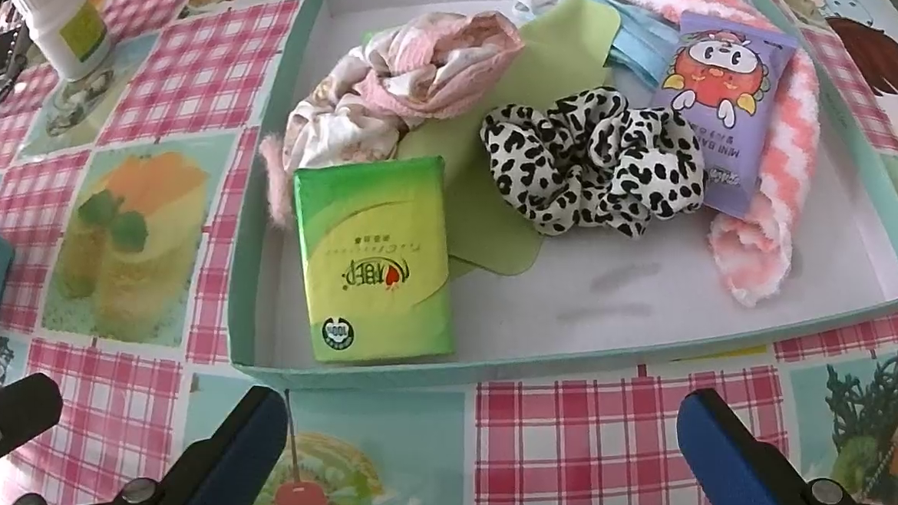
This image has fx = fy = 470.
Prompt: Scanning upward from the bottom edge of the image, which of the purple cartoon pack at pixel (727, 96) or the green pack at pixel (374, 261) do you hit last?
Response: The purple cartoon pack.

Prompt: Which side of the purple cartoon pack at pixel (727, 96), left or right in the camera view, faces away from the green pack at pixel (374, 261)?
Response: Right.

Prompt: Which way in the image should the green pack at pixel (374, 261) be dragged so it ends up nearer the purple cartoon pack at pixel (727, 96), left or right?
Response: Right.

